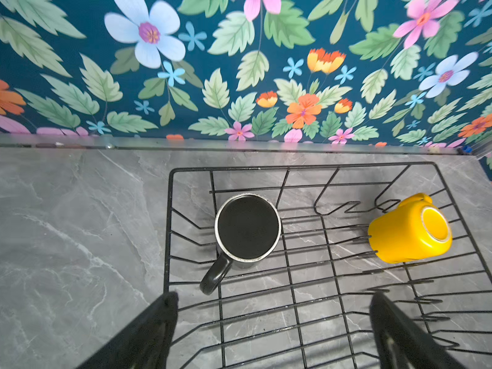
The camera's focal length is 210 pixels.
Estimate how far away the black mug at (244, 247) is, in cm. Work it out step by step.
Physical size ≈ 6.3 cm
Edges: (216, 241), (270, 253)
Size in pixels = √((270 - 216)² + (253 - 241)²) = 55 px
Distance from the camera = focal length · physical size / size in pixels = 210 · 6.3 / 55 = 24.1 cm
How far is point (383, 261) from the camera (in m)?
0.401
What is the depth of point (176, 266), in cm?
32.2
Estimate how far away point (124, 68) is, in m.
0.296
